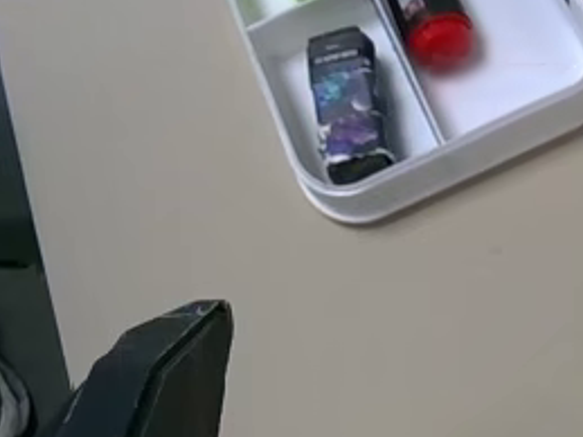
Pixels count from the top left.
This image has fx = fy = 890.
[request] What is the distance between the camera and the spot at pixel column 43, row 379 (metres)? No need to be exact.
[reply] 1.13 m
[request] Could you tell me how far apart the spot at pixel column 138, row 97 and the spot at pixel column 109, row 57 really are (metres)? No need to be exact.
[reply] 0.02 m
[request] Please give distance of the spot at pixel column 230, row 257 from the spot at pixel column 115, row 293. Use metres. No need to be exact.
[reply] 0.03 m
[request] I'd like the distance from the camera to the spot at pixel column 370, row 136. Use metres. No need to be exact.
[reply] 0.23 m
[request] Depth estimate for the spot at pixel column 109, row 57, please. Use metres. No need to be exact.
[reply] 0.28 m
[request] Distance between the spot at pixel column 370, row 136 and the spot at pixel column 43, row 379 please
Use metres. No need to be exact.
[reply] 0.98 m
